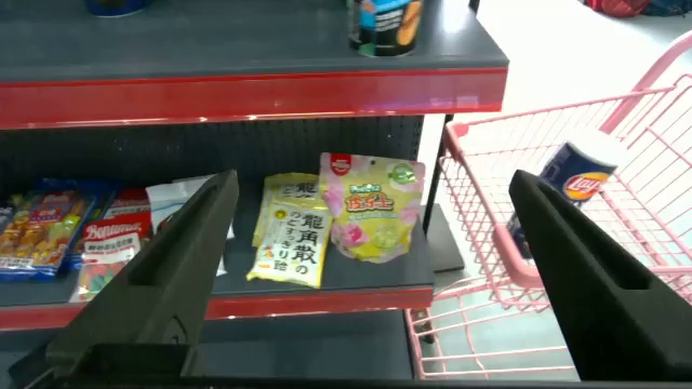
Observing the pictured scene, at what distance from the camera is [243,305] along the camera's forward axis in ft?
2.094

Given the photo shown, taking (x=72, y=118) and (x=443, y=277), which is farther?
(x=443, y=277)

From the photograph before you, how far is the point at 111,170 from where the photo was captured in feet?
2.556

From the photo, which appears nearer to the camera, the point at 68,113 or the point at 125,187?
the point at 68,113

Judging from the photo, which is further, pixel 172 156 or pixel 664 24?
pixel 664 24

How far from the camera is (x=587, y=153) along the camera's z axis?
42.5cm

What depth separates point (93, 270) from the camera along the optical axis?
0.641 meters

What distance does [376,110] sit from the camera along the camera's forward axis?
0.330 m

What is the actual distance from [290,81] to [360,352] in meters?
0.817

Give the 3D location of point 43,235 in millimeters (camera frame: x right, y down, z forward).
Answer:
(-575, 74, 682)

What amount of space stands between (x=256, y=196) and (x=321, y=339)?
452mm

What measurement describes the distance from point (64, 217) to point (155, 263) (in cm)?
80.9

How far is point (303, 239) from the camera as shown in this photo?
0.674 meters

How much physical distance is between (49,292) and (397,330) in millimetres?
780

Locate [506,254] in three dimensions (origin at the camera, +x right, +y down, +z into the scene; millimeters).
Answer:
(199, 71, 432)

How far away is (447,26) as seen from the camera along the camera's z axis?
374 millimetres

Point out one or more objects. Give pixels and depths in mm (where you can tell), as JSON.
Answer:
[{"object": "dark blue cylindrical chip canister", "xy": [580, 168], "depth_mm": 434}, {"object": "pink wire cart", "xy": [466, 205]}]

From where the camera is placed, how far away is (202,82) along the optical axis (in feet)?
1.039
